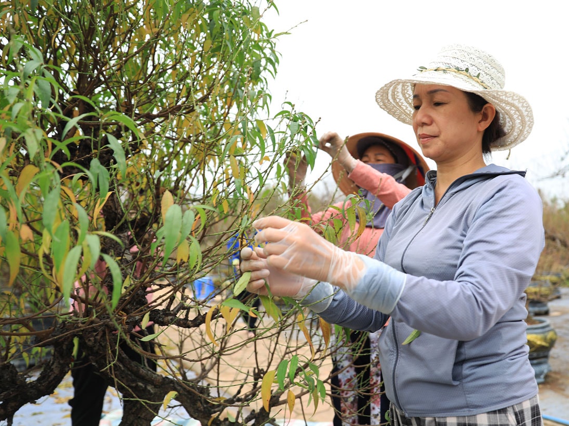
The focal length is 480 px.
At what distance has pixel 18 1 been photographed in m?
1.10

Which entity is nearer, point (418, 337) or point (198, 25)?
point (418, 337)

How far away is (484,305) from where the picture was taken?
0.89m

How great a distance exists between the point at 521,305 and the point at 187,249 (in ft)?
2.55

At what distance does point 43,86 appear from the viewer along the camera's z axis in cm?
78

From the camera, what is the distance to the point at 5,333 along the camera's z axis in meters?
1.06

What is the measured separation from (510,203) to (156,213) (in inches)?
40.4

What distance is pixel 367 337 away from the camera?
2.14 m

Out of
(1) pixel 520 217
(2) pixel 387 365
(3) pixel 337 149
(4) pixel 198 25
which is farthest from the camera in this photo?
(3) pixel 337 149

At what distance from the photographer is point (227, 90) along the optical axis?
163 centimetres

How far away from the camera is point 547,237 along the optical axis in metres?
7.30

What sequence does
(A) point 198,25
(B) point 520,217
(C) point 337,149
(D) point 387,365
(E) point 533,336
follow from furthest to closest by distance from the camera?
(E) point 533,336 → (C) point 337,149 → (A) point 198,25 → (D) point 387,365 → (B) point 520,217

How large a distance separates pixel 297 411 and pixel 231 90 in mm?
2582

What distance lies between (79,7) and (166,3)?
0.35 meters

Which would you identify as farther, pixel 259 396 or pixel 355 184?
pixel 355 184

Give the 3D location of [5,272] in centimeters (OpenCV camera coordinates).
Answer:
(-206, 44, 355)

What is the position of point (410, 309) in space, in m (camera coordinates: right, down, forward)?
(0.24, 0.18, 0.90)

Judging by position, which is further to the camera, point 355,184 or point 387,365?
point 355,184

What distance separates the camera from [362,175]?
2.09 meters

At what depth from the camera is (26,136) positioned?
0.65 meters

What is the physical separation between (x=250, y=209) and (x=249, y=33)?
19.9 inches

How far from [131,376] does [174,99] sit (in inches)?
35.5

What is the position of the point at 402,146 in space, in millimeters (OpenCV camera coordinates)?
(615, -347, 2501)
